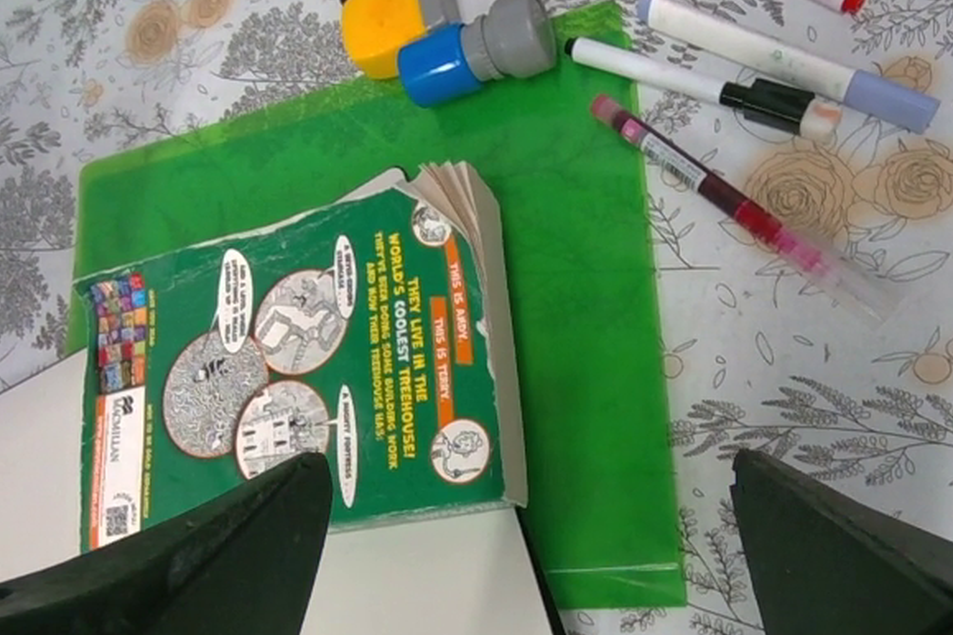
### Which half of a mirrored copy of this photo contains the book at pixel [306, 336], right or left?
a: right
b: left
a

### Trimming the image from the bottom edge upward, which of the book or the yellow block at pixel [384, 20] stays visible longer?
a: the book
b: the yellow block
b

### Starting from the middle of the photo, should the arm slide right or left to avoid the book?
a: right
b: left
a

